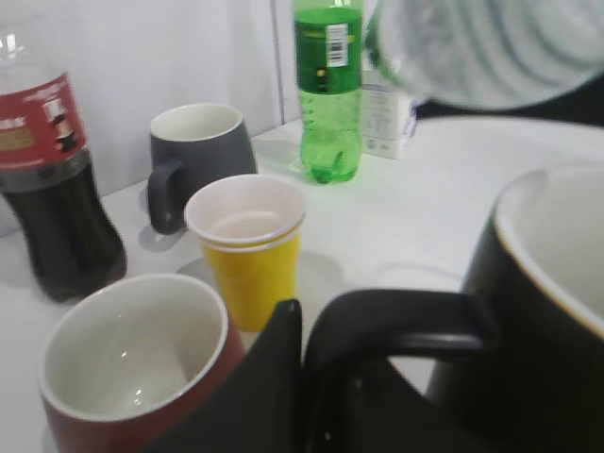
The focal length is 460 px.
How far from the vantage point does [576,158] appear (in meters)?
0.46

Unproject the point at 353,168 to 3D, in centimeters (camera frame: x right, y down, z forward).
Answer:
(5.0, -4.1, 44.7)

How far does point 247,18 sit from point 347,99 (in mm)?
164

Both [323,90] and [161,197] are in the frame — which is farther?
[323,90]

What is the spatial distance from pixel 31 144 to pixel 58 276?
9.5cm

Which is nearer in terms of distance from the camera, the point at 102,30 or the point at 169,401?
the point at 169,401

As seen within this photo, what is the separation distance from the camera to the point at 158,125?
377 millimetres

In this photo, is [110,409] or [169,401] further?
[110,409]

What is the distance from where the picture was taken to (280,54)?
528 mm

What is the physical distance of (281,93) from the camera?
0.55 metres

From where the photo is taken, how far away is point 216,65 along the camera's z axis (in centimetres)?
48.0

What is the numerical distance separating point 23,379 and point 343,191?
11.22 inches

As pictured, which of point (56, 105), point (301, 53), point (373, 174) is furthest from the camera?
point (373, 174)

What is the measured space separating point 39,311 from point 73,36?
0.727 feet

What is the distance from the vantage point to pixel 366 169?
1.538 feet

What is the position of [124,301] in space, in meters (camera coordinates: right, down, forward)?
(-0.087, 0.044, 0.227)

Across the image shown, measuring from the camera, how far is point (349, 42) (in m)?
0.37

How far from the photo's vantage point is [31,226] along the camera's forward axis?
292 millimetres

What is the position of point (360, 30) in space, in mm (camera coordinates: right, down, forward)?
(46, -143, 371)

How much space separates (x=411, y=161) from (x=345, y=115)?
0.351ft

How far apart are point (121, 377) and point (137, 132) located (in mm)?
278

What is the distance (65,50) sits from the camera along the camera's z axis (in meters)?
0.39

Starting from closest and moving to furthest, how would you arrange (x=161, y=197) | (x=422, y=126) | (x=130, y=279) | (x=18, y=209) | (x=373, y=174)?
(x=130, y=279)
(x=18, y=209)
(x=161, y=197)
(x=373, y=174)
(x=422, y=126)
